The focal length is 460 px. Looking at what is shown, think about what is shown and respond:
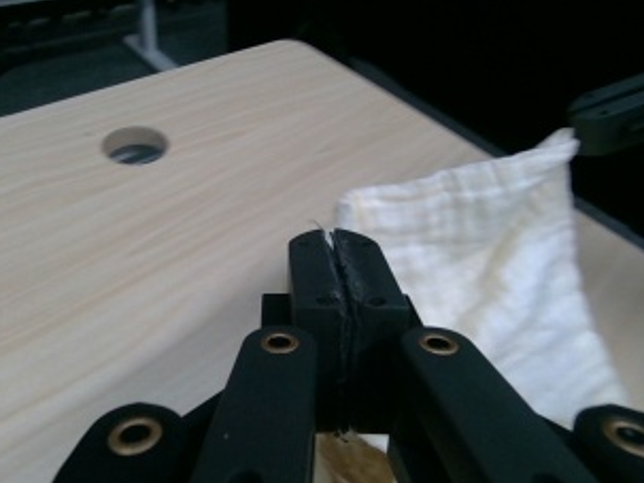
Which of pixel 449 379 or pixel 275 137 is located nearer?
pixel 449 379

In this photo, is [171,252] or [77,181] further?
[77,181]

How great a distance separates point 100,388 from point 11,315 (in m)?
0.068

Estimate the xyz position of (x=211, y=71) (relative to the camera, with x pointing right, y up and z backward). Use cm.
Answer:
(-10.8, 16.6, -44.2)

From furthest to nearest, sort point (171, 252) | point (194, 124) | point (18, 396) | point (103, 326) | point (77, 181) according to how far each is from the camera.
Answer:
point (194, 124), point (77, 181), point (171, 252), point (103, 326), point (18, 396)

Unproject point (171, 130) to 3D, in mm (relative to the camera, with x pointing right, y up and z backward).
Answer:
(-124, 91, -370)

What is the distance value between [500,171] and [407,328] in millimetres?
155

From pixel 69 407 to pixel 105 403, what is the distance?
0.054 feet

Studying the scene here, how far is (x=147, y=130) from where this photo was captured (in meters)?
0.367

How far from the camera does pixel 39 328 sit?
236 mm

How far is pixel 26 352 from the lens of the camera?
0.741 feet

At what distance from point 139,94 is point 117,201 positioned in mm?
136

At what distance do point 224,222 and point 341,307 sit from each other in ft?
0.794

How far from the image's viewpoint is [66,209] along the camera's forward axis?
293 mm

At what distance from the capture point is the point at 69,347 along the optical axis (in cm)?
23.2

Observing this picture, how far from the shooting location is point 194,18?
78.63 inches

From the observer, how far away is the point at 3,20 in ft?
5.305

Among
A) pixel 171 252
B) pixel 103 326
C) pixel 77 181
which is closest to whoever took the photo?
pixel 103 326

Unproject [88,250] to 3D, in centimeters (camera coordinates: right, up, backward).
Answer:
(-14.5, -0.5, -27.6)

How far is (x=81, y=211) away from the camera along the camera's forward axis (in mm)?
295

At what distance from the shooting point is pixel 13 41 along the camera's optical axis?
1.609 meters

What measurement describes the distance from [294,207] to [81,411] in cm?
18.8

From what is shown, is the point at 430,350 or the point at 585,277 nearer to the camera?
the point at 430,350
